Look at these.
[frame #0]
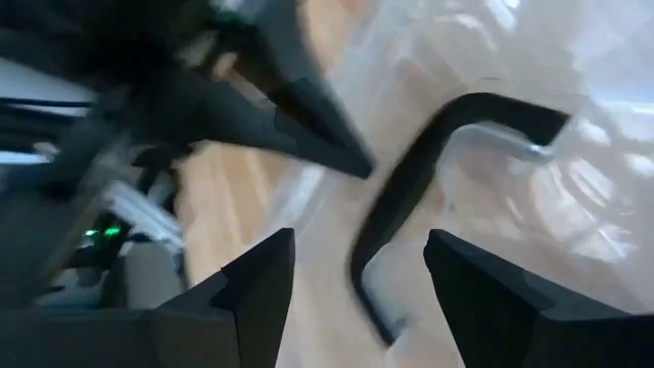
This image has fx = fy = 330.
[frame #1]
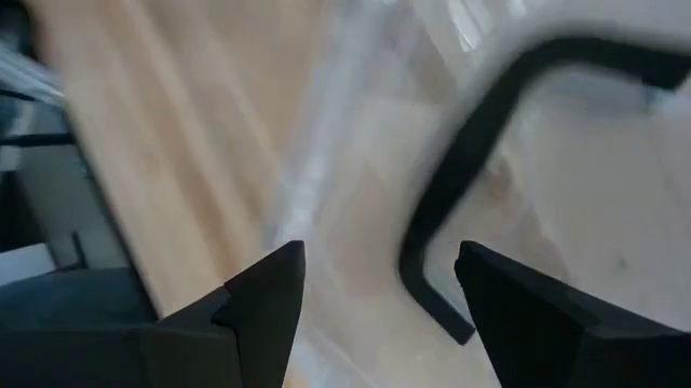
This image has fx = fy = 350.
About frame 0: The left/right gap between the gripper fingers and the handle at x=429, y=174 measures 2.8 cm to the right.
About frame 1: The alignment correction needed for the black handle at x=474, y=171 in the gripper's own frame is 3.2 cm to the right and 2.1 cm up.
